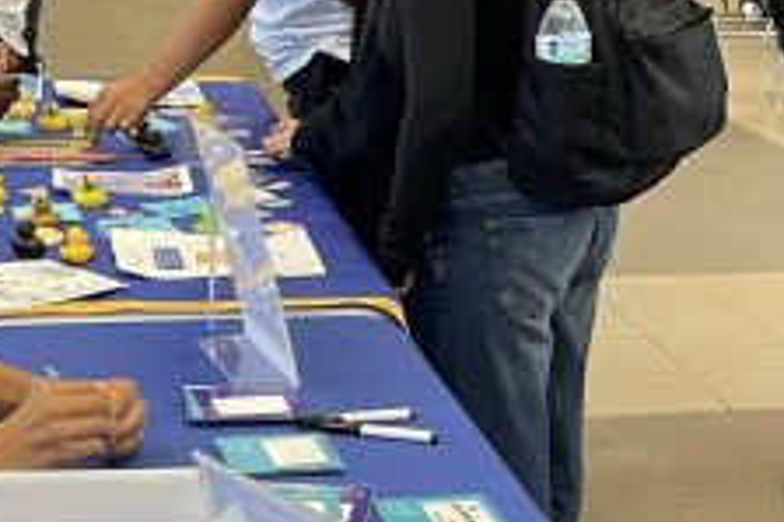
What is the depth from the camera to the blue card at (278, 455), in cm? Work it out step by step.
Edge pixels: (217, 457), (338, 454)
True span across the line of sight ≈ 12.6 cm
Span in the image = √((338 − 217)² + (457 − 454)²) = 121 px
Focal length ≈ 1920 px
Distance from the camera = focal length × true span ÷ span in the image = 1920 × 12.6 ÷ 121 = 199.9 cm
